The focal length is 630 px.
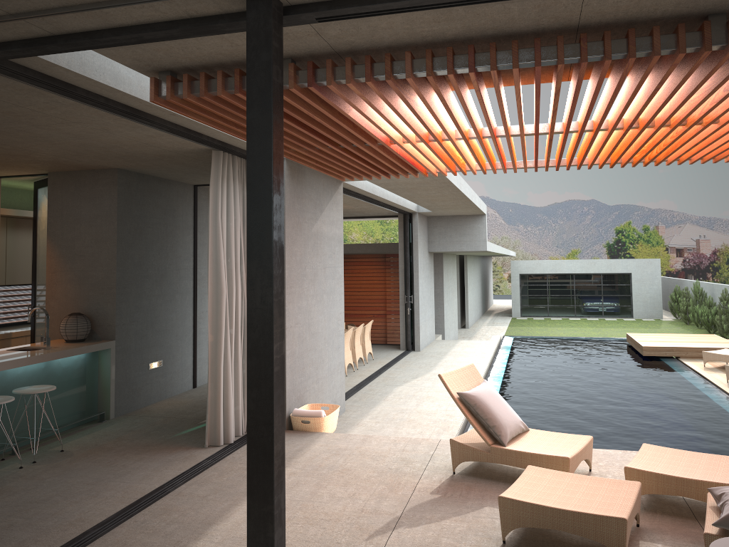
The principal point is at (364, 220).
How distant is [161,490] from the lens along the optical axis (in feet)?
16.3

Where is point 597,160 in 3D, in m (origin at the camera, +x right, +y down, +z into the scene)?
(2.49, -0.64, 6.72)

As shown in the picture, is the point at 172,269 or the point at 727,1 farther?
the point at 172,269

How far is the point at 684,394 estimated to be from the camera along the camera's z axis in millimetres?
9708

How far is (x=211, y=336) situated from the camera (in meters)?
6.26

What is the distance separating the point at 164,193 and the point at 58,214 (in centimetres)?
135

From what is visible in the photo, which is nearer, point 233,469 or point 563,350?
point 233,469

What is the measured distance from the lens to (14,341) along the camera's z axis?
28.0 feet

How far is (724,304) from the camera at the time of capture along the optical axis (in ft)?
69.0

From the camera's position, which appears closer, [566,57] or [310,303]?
[566,57]

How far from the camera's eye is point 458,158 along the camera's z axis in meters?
6.45

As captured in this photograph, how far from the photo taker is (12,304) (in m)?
9.48

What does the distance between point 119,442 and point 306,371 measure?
2.14 metres

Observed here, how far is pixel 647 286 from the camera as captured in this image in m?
29.3

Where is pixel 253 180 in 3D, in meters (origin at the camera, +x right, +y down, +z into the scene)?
(-0.48, -0.17, 2.69)

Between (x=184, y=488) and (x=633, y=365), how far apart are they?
1012 centimetres

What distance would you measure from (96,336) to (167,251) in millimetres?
1510

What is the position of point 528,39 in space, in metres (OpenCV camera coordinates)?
(0.87, -0.96, 3.35)

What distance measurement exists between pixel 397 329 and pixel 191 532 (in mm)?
15356

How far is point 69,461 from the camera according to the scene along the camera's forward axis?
5.77 m

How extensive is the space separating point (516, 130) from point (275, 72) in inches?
113

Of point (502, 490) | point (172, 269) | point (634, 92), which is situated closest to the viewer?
point (634, 92)

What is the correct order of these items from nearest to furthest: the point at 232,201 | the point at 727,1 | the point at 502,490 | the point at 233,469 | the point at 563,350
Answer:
the point at 727,1 < the point at 502,490 < the point at 233,469 < the point at 232,201 < the point at 563,350
